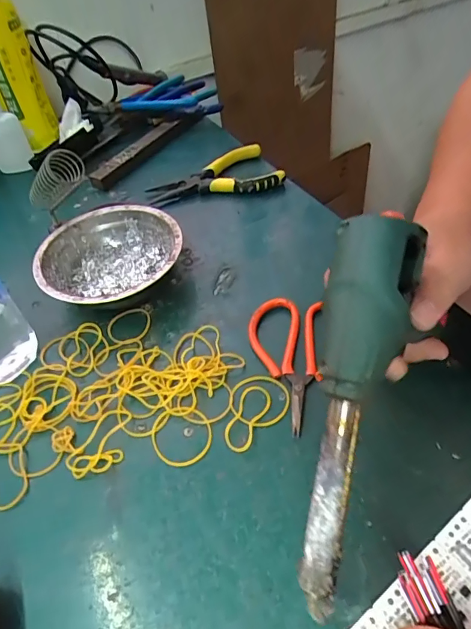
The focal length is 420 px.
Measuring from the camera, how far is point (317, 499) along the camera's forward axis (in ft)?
0.629

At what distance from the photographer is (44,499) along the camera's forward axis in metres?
0.272

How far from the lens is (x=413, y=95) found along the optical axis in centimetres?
93.5

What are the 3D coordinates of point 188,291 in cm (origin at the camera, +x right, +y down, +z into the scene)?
(-4.3, -2.1, 38.8)

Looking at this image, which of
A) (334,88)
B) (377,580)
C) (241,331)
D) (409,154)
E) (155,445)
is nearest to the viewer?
(377,580)

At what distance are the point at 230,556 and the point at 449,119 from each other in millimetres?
362

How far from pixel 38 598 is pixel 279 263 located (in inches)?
11.88

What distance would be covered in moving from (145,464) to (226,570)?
83 millimetres

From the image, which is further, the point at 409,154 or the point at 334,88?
the point at 409,154

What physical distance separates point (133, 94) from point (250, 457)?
0.470m

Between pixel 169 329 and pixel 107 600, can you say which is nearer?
pixel 107 600

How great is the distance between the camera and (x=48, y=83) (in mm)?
538

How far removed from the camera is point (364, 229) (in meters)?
0.197

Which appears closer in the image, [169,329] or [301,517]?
[301,517]

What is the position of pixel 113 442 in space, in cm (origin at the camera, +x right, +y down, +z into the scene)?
(-8.4, 8.8, 29.2)

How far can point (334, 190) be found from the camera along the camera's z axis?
90.7cm

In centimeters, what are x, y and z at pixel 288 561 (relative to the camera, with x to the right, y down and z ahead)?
(3.0, 13.9, 23.9)

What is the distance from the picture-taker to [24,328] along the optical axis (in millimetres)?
347

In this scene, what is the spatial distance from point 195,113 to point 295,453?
1.396 ft

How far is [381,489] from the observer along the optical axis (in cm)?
25.6

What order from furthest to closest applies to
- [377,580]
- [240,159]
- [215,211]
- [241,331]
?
1. [240,159]
2. [215,211]
3. [241,331]
4. [377,580]

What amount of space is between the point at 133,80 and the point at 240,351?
14.90 inches

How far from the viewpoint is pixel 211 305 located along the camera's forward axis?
1.221 feet
